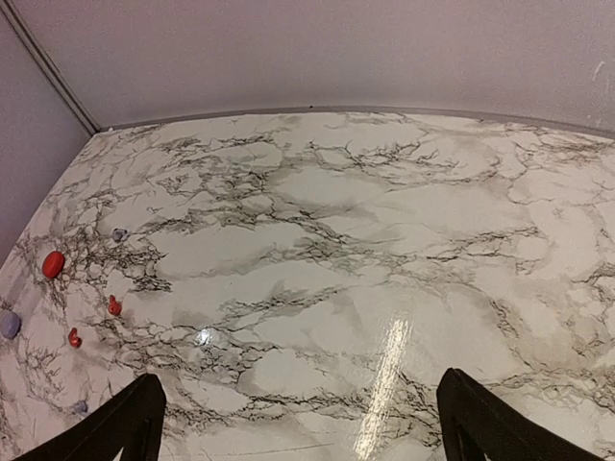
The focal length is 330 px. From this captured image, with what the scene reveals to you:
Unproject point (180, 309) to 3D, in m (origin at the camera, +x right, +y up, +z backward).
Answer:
(-0.131, -0.089, -0.341)

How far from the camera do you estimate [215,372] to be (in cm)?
28.7

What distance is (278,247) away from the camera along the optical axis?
1.160ft

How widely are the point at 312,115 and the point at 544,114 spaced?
13.65 inches

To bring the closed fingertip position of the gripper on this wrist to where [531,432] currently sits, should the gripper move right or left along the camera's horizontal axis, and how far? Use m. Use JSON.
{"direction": "right", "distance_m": 0.053}

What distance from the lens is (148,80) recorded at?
1.903 ft

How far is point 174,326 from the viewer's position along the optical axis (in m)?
0.330

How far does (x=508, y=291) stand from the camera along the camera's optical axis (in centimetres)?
25.2

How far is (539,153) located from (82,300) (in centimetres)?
63.7

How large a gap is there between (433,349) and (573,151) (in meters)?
0.313

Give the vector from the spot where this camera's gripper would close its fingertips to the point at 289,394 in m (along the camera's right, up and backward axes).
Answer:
(-0.009, -0.089, -0.164)

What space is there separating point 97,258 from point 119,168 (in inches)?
8.51

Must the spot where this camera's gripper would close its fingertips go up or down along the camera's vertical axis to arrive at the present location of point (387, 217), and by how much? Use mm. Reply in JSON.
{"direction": "up", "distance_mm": 63}

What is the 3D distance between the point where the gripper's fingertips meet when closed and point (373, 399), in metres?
0.177

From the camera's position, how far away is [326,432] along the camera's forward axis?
9.08 inches

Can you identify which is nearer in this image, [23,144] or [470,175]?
[470,175]

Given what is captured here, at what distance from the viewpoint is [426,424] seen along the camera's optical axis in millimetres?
213

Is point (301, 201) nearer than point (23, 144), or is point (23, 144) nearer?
point (301, 201)

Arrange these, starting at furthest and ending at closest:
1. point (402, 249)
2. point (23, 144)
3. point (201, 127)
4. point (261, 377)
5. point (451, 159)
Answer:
point (23, 144) > point (201, 127) > point (451, 159) > point (402, 249) > point (261, 377)

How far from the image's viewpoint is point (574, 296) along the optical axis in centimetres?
22.5

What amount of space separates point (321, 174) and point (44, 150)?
29.37 inches

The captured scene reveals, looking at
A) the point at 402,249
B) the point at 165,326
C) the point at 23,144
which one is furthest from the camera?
the point at 23,144

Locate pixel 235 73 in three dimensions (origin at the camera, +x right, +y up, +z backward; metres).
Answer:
(-0.107, 0.261, -0.510)

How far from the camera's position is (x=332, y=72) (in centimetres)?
45.5

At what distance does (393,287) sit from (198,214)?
265 millimetres

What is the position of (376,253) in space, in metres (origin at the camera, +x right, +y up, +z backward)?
(0.075, -0.024, -0.317)

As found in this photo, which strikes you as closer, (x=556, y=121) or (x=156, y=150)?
(x=556, y=121)
